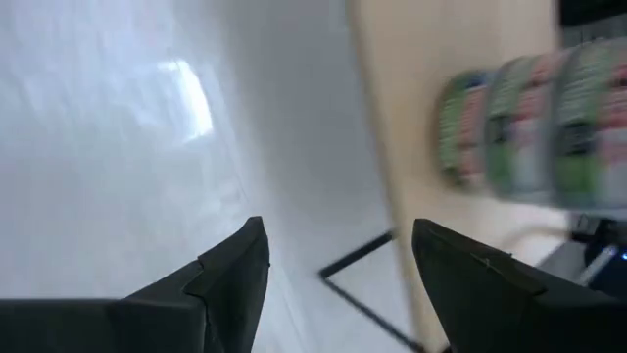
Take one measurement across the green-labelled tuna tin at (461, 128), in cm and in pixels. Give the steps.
Physical size: about 2.6 cm
Endpoints: (437, 126), (481, 130)
Size in pixels = sqrt((481 - 437)^2 + (130 - 126)^2) = 44 px
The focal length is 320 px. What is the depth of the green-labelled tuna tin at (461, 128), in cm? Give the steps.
Distance from the camera = focal length * physical size / size in pixels = 320 * 2.6 / 44 = 18.9 cm
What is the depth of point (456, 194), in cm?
21.8
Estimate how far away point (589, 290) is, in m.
0.06
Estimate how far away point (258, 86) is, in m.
0.29
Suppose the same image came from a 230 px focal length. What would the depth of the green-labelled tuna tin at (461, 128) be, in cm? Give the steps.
Distance from the camera = focal length * physical size / size in pixels = 230 * 2.6 / 44 = 13.6 cm
